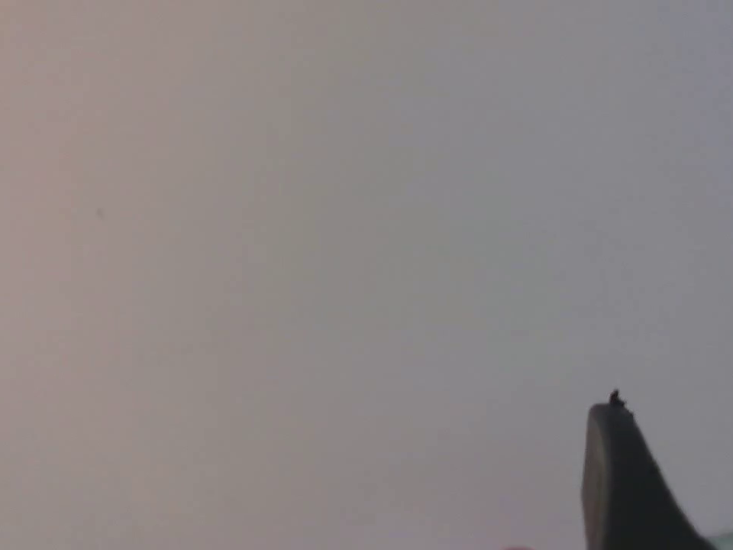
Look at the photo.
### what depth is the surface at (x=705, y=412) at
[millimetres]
504 millimetres.

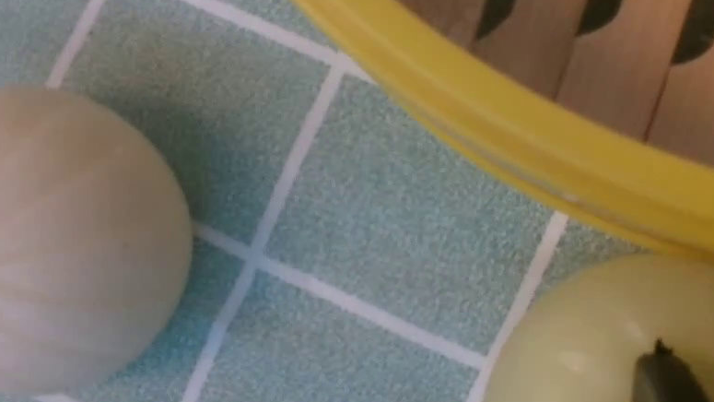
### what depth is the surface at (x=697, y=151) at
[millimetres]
116 millimetres.

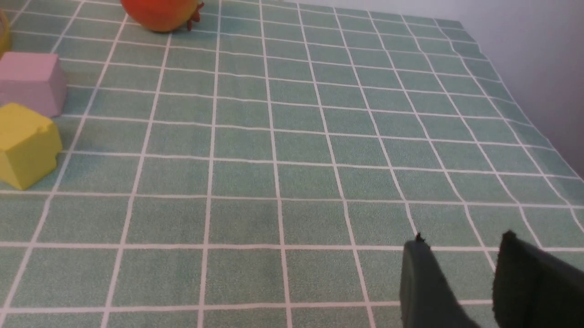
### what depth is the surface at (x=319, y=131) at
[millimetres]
357 millimetres.

